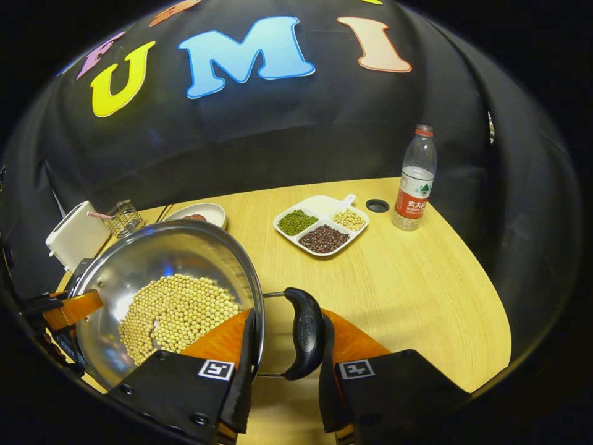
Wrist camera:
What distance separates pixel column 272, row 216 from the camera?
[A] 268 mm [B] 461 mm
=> [B]
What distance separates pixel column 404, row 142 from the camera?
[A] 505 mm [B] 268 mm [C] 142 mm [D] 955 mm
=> [A]
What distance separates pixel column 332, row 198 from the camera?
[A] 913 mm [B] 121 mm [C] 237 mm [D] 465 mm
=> [D]
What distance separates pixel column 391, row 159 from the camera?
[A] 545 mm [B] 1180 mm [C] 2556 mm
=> [A]
